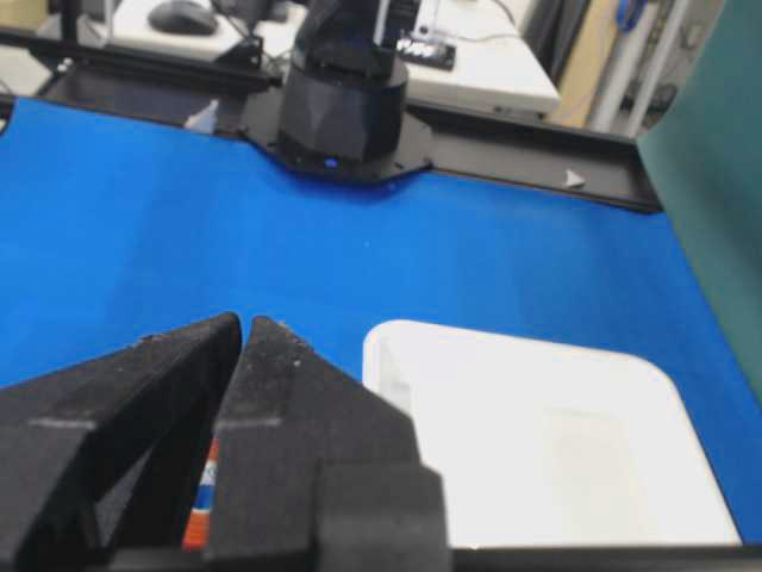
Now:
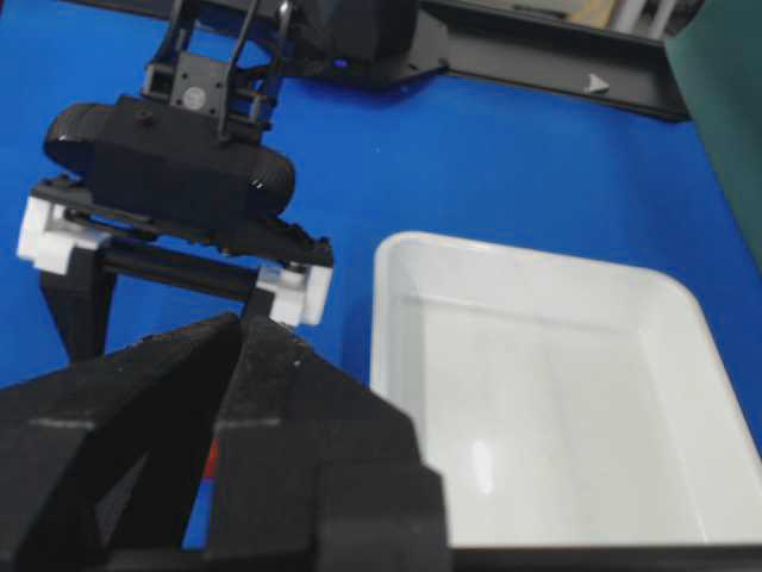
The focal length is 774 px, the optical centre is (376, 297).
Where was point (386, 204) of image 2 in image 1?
[375, 294]
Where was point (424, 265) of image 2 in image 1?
[412, 351]
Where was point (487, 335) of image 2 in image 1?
[474, 419]
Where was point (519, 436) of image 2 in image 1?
[507, 518]
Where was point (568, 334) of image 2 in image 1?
[552, 417]
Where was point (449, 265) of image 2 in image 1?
[436, 351]
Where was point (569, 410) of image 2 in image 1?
[555, 491]
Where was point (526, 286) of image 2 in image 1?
[510, 371]
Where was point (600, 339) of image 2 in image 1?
[583, 421]
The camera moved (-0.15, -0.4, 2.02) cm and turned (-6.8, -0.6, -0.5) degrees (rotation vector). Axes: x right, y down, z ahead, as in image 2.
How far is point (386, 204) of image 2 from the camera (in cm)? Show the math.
Match in image 1: (375, 294)
Lens distortion: small
With the camera's turn undone = (375, 294) rotated by (6.8, 0.6, 0.5) degrees = (384, 202)
Disparity in x = 384 − 386 = -2 px, too small to triangulate
Depth ≈ 56.6 cm
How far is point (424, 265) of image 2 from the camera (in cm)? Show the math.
Match in image 1: (412, 351)
Lens distortion: small
With the camera's turn undone = (412, 351) rotated by (6.8, 0.6, 0.5) degrees = (420, 259)
Disparity in y = 259 − 265 = -6 px, too small to triangulate
Depth ≈ 48.4 cm
